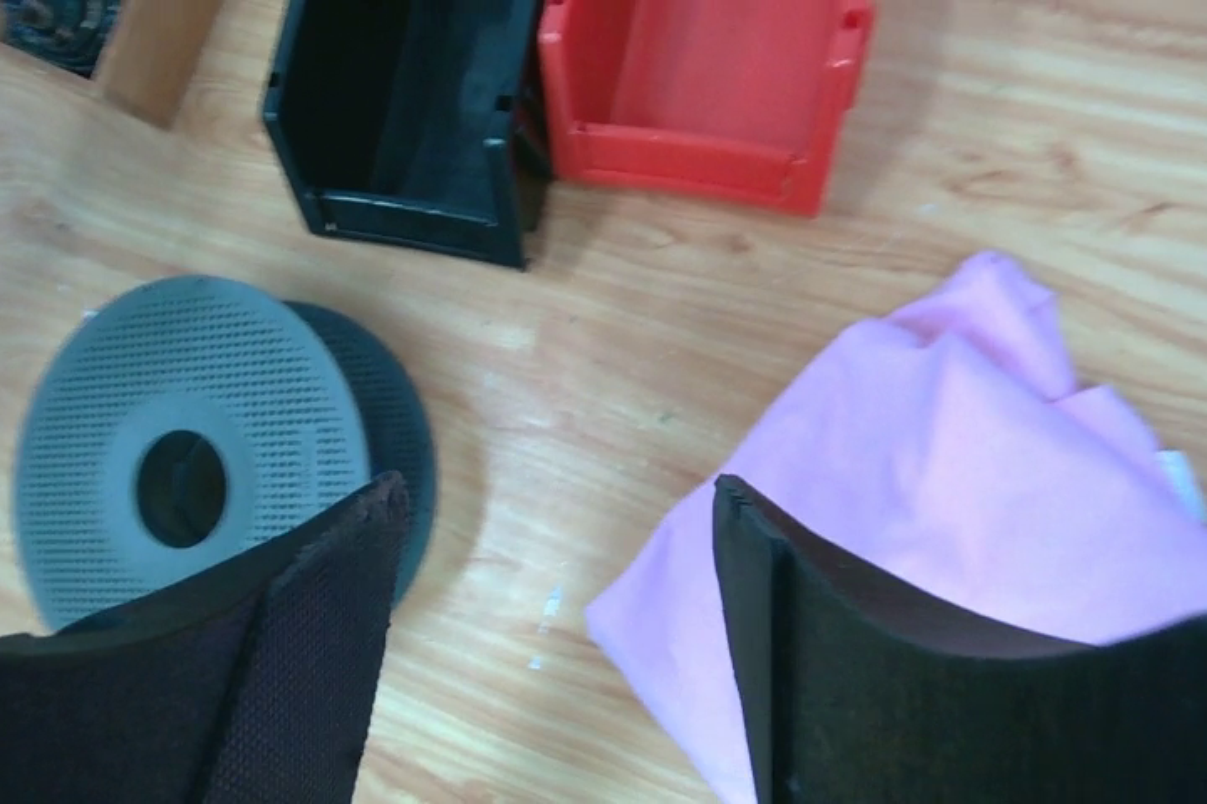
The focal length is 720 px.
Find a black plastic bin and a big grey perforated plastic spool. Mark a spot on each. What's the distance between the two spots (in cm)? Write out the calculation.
Black plastic bin: pixel (401, 109), depth ≈ 38.7 cm
Big grey perforated plastic spool: pixel (195, 448), depth ≈ 34.9 cm
Gap across the image ≈ 20.1 cm
Depth gap = 38.7 − 34.9 = 3.8 cm
Distance = √(gap across the image² + depth gap²) = √(20.1² + 3.8²) = 20.5 cm
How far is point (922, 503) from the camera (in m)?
0.285
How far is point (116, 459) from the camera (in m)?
0.341
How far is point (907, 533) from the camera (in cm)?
28.6
